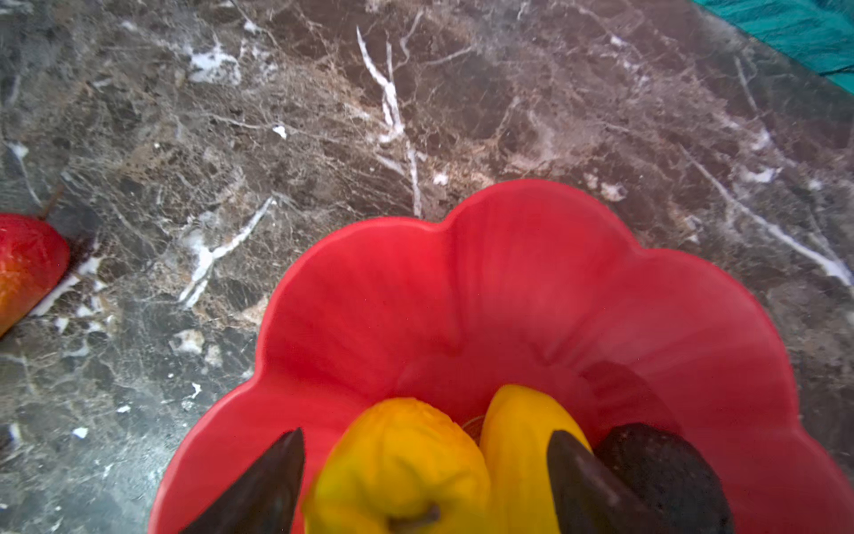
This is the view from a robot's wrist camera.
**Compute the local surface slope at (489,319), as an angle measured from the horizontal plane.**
41 deg

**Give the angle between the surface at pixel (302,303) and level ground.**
32 deg

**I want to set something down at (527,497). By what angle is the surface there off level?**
45 deg

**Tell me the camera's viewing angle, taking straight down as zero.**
14 deg

